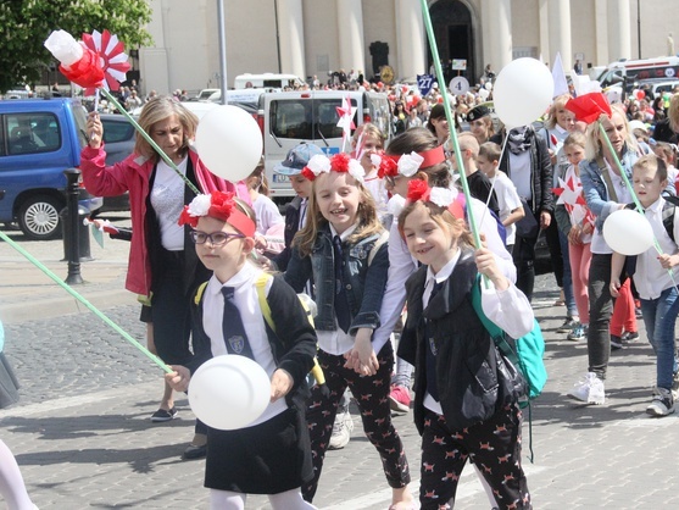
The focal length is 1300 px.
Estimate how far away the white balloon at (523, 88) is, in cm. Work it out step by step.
Endpoints: (523, 57), (523, 126)
Physical size: about 29.5 cm
Apparent size = 126 - 57 = 69 px
Depth = focal length * physical size / apparent size = 1300 * 29.5 / 69 = 555.8 cm
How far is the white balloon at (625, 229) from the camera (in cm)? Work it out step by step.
Endpoints: (602, 232), (653, 232)
Physical size: about 27.2 cm
Apparent size = 653 - 602 = 51 px
Depth = focal length * physical size / apparent size = 1300 * 27.2 / 51 = 693.3 cm
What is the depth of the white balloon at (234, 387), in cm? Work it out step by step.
Endpoints: (187, 392), (271, 392)
Physical size: about 26.8 cm
Apparent size = 271 - 187 = 84 px
Depth = focal length * physical size / apparent size = 1300 * 26.8 / 84 = 414.8 cm
